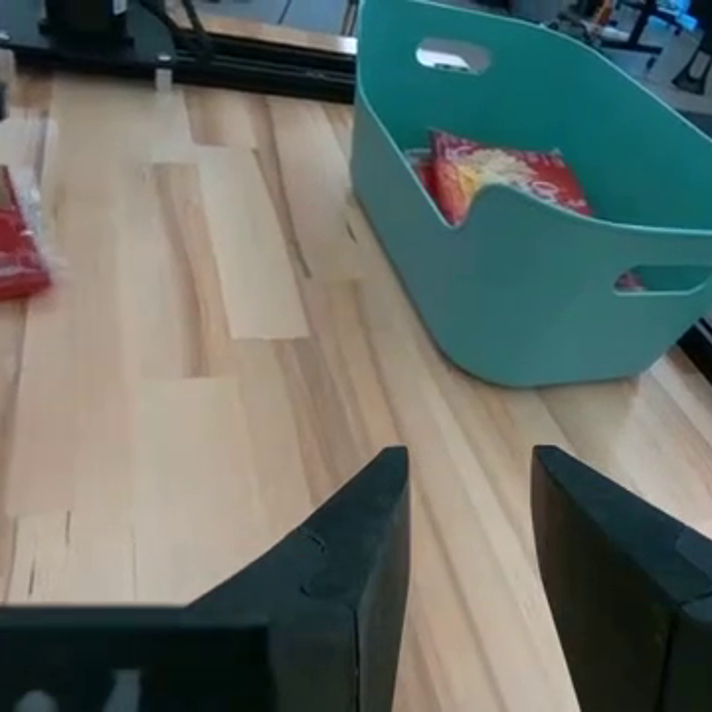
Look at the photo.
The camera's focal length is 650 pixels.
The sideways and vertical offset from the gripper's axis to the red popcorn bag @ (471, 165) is 0.9 inches to the right and 1.1 inches up.
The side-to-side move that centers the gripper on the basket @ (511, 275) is 1.3 inches to the right.
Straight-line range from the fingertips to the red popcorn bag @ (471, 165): 12.7 inches.
